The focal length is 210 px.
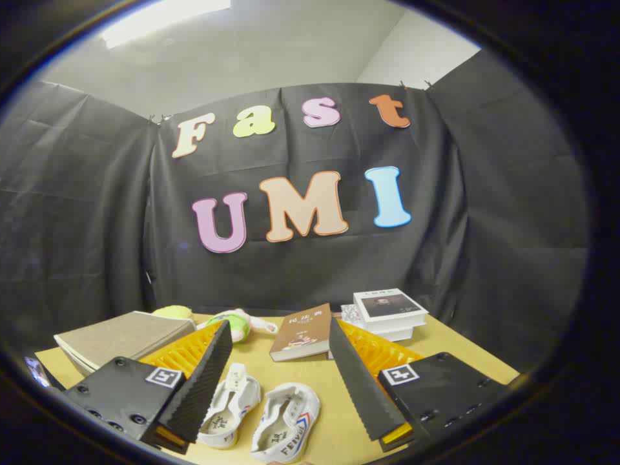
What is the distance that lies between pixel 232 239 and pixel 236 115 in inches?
33.52

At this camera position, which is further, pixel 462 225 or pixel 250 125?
pixel 250 125

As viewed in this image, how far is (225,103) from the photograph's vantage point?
1.048m

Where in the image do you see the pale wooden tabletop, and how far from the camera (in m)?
(332, 380), 0.353 m

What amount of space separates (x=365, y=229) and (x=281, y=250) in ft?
1.279

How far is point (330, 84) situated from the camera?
0.951 meters

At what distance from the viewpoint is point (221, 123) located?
103.1 centimetres

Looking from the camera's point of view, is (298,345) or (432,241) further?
(432,241)

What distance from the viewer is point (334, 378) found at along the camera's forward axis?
0.361 m

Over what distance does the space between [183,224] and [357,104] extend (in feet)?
3.911

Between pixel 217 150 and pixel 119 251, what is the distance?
0.849 m

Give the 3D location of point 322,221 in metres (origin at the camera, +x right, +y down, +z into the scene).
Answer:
(0.056, -0.057, 0.933)

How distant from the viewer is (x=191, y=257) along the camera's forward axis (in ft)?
3.152

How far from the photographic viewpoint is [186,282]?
3.112 ft

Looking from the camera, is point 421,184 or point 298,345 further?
point 421,184

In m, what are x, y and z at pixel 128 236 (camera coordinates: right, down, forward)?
(-1.009, 0.010, 0.864)

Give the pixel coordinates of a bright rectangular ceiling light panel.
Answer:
(164, 20)

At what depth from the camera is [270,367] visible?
412 millimetres

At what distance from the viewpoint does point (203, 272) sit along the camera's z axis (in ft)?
3.121
